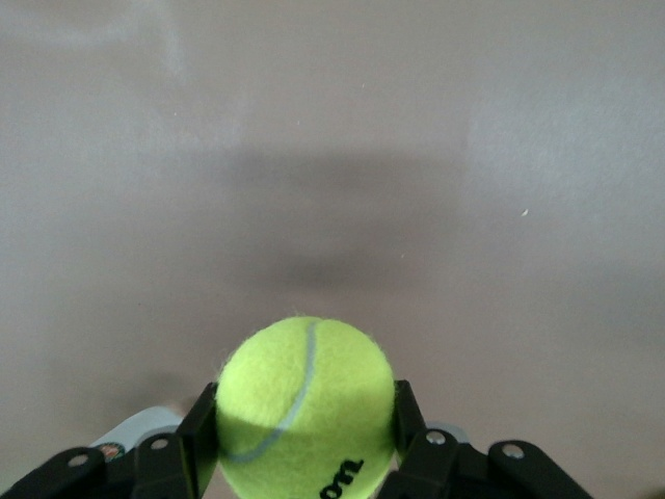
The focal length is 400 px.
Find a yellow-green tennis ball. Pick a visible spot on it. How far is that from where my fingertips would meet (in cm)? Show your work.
Where the fingertips would meet: pixel (308, 397), depth ≈ 16.4 cm
Yellow-green tennis ball: pixel (306, 390), depth ≈ 12.7 cm
Forward = object depth − fingertip depth = 12.7 − 16.4 = -3.7 cm
Right of the fingertips ≈ 0.2 cm
Down from the fingertips ≈ -1.6 cm
Straight-line distance = √(forward² + right² + down²) = √((-3.7)² + 0.2² + (-1.6)²) = 4.0 cm
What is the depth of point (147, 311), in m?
0.46
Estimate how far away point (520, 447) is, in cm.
10.3
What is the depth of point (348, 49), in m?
0.34
